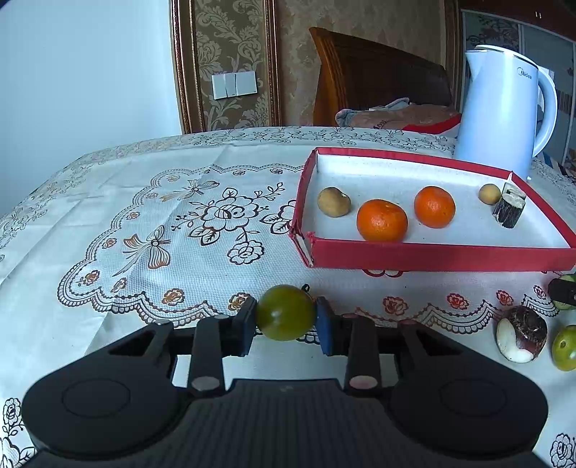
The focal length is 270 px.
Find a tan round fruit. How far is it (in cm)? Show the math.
Location: (334, 203)
Edge pixels: (320, 192), (347, 213)
Apparent span = √((347 − 320)² + (213 − 192)²) = 34 px
Actual span ≈ 3.3 cm
Depth = focal length × actual span / apparent span = 270 × 3.3 / 34 = 26.2 cm
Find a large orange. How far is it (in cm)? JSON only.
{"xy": [381, 221], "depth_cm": 20.9}
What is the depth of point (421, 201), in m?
0.236
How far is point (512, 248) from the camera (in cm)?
16.5
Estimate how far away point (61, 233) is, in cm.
26.8
